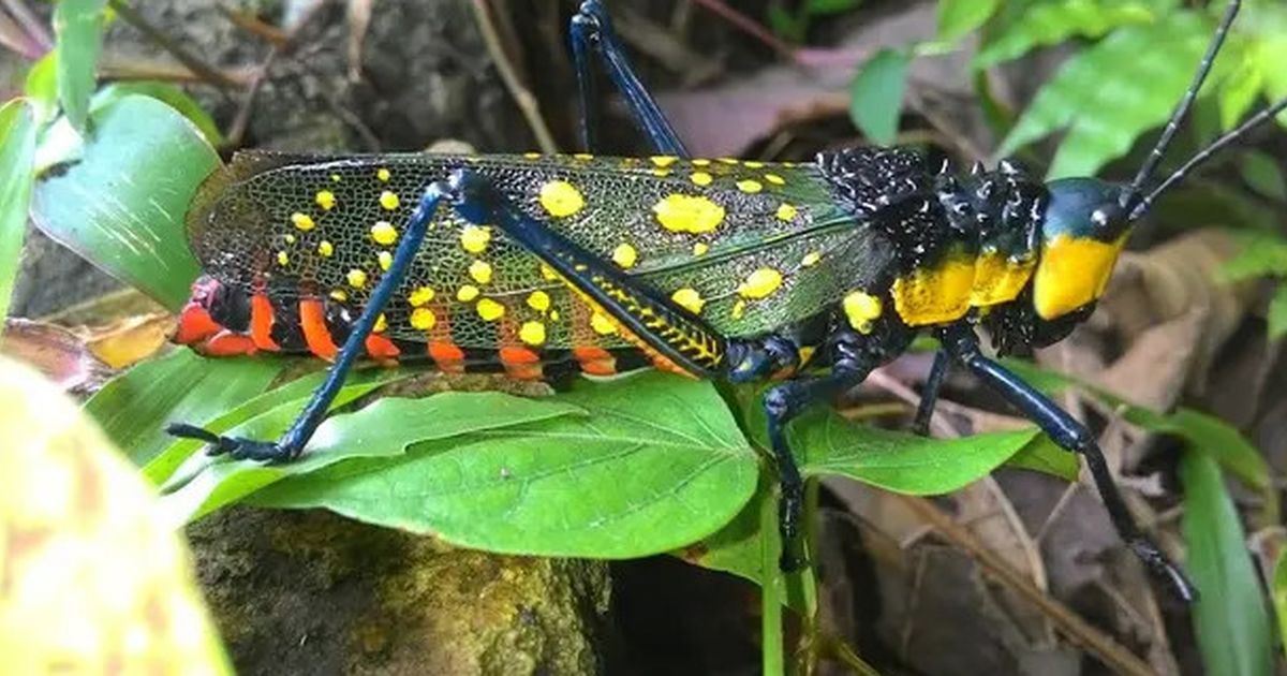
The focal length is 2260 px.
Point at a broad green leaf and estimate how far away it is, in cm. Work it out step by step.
Location: (543, 469)
Endpoints: (250, 500), (755, 461)
Size in the image = √((755 − 250)² + (500 − 461)²) = 507 px
Actual size ≈ 3.0 cm
Depth = focal length × actual size ÷ size in the image = 2260 × 3.0 ÷ 507 = 13.4 cm
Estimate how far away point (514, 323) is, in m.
0.153
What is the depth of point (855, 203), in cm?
15.5
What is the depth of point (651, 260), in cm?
15.3
